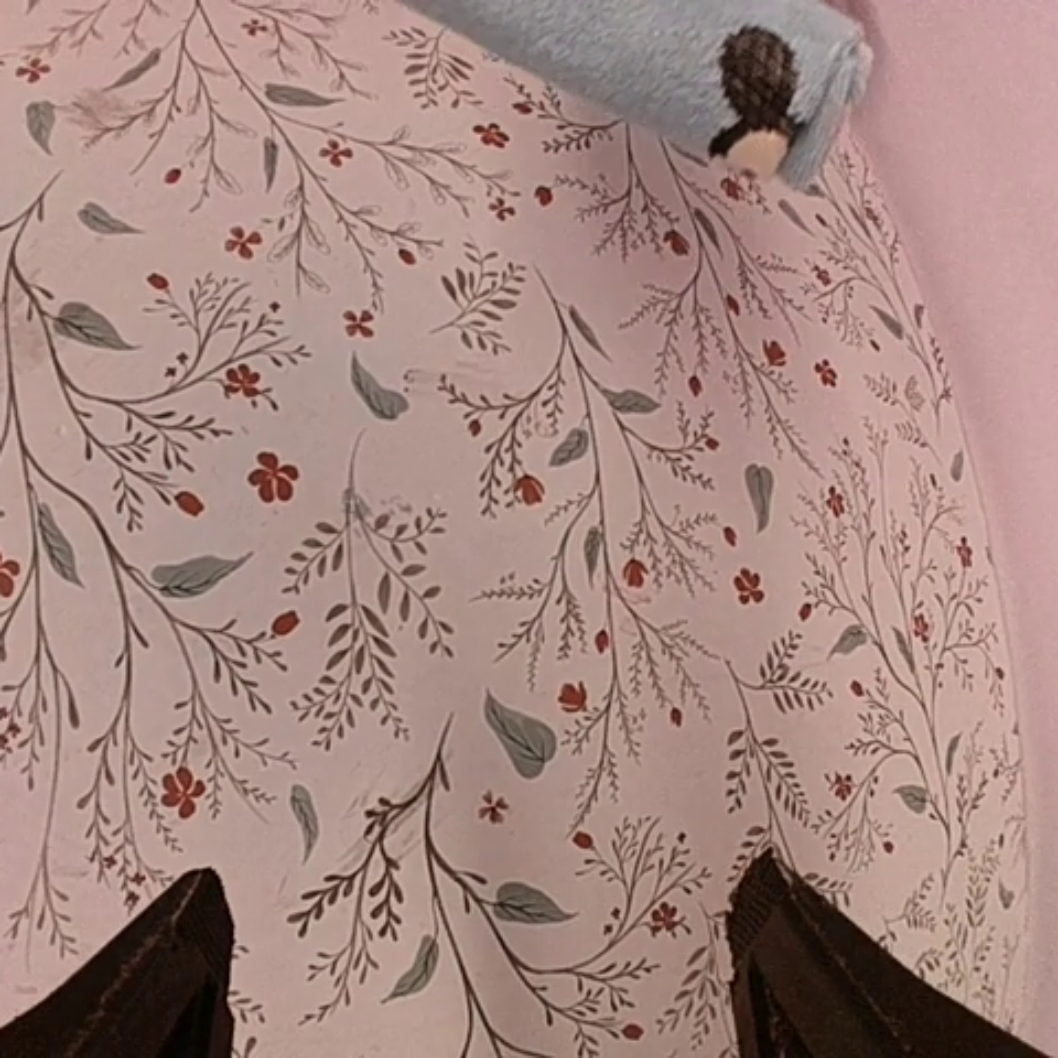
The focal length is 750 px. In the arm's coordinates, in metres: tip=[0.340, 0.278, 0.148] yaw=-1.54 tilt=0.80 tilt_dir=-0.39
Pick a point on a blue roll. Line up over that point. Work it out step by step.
Blue roll: pixel (668, 45)
Going straight down, the gripper lands at: (304, 810)
Error right in the picture ≈ 0.048 m
Error up in the picture ≈ 0.174 m
Picture right, in the arm's axes = (cos(yaw), sin(yaw)) = (cos(-1.54), sin(-1.54)) = (0.031, -1.000)
Picture up, in the arm's axes = (-sin(yaw), cos(yaw)) = (1.000, 0.031)
Move = error right × picture right + error up × picture up = 0.048 × (0.031, -1.000) + 0.174 × (1.000, 0.031) = (0.175, -0.043) m
New position = tip + move = (0.340, 0.278) + (0.175, -0.043) = (0.515, 0.235) m
Distance to move = √(0.175² + (-0.043)²) = 0.180 m
Already lined up (within 0.02 m)? 0.180 ≥ 0.02, so no
